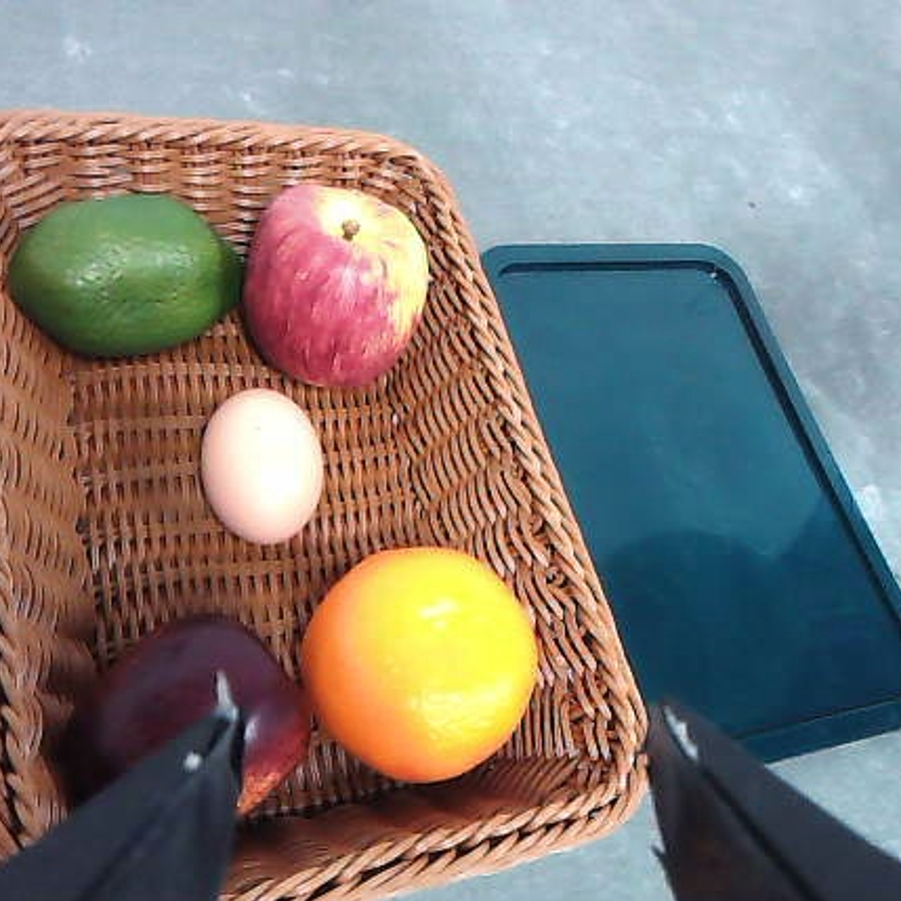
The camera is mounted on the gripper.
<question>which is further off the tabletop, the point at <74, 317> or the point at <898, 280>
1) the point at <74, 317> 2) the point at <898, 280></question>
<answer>1</answer>
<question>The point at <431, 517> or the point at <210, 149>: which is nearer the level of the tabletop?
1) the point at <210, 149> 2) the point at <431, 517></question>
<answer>2</answer>
